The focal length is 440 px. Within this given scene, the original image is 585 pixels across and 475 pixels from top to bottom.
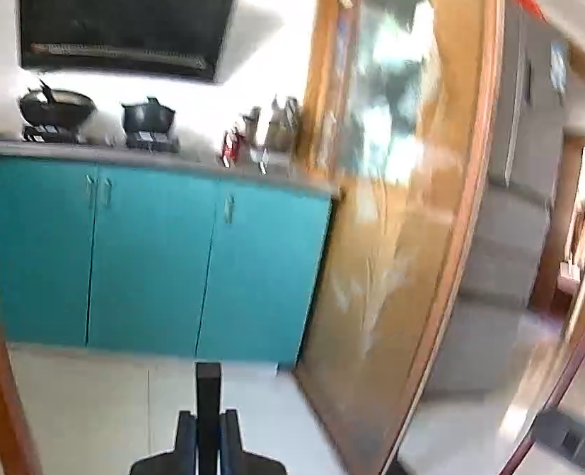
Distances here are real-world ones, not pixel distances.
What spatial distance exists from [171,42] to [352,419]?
1660 mm

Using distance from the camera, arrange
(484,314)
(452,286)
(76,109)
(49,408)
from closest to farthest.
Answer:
(452,286) < (49,408) < (76,109) < (484,314)

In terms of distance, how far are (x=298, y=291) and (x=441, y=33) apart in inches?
43.31

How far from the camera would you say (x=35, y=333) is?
56.52 inches

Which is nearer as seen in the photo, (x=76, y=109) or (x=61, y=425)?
(x=61, y=425)

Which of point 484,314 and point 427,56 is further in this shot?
point 484,314

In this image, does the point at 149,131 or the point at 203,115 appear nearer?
the point at 149,131

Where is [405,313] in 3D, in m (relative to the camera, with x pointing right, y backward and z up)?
(0.309, -1.131, -0.193)

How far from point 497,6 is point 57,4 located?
5.264 ft

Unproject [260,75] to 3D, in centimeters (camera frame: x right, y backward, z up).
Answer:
(-12.7, -205.8, 80.8)

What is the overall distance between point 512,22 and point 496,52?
3.423 ft

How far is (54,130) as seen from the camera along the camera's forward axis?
1.487 metres

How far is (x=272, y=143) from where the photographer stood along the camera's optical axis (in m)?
1.975

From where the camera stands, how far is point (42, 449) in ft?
3.105

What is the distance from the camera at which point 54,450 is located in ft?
3.148

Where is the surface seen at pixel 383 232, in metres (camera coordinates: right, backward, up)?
(0.281, -1.327, 0.022)

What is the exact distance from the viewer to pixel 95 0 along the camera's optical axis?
1490mm

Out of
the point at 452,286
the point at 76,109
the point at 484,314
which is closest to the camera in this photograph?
the point at 452,286

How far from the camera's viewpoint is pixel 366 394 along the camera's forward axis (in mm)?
1230

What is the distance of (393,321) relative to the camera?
117.9cm

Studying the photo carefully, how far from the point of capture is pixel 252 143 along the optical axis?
1972 millimetres

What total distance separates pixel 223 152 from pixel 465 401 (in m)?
1.672

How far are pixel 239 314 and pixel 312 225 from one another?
452 millimetres
